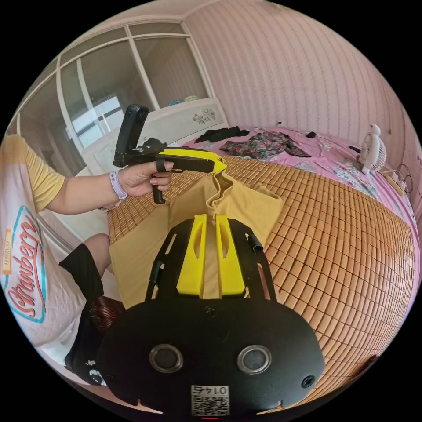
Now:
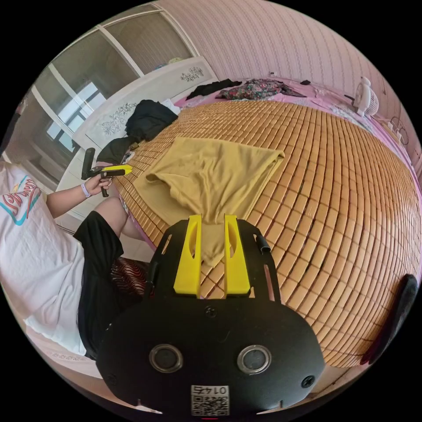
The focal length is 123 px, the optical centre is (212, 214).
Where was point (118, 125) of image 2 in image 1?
hidden
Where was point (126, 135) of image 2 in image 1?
hidden
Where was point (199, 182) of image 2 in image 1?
hidden
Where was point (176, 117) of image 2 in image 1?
hidden
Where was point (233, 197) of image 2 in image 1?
hidden
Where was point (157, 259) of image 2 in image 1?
on the gripper
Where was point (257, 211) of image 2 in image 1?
hidden
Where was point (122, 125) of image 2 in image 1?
hidden
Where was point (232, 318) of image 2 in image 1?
on the gripper
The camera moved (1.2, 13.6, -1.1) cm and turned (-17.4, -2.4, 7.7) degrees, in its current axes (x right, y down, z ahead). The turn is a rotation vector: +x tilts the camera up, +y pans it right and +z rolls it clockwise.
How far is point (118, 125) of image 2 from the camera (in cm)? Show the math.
Match in image 1: hidden, so can't triangulate
Depth by eye ≈ 76.5 cm
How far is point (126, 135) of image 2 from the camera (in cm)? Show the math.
Match in image 1: hidden, so can't triangulate
Depth by eye ≈ 85.8 cm
